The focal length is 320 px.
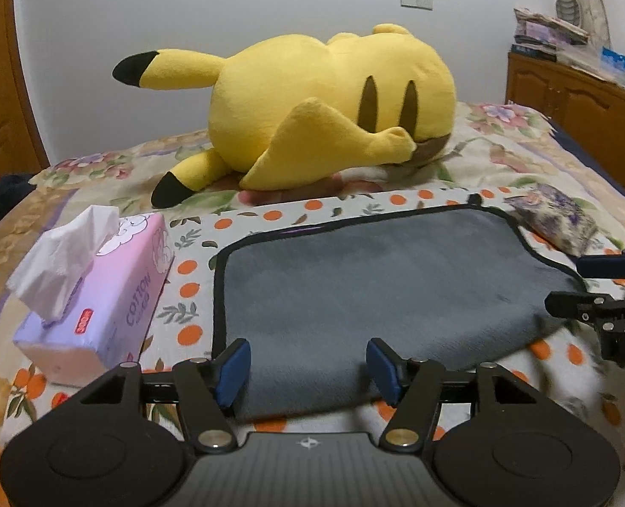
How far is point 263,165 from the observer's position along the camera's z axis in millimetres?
375

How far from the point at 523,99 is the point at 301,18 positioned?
122.4 centimetres

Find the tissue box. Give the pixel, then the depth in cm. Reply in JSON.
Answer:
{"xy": [95, 292], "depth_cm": 18.2}

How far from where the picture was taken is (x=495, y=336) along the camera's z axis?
18.7 centimetres

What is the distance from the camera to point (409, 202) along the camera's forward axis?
0.366m

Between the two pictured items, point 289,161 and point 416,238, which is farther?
point 289,161

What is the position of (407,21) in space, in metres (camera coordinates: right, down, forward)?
(0.456, -1.130, 1.174)

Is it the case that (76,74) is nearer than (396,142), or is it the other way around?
(396,142)

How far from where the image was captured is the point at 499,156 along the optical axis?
0.534m

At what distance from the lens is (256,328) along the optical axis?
20.7 centimetres

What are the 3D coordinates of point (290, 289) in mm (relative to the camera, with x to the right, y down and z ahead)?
(-17, 27, 242)

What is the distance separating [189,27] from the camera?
1.062m

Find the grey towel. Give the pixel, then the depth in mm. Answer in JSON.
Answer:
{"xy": [375, 284], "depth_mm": 242}

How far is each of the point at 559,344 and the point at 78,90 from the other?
1849 mm

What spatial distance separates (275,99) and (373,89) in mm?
138

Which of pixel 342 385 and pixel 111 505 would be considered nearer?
pixel 111 505

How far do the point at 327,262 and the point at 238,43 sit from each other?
1349mm

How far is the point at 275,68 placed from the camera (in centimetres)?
36.6

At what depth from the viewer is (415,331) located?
0.639ft
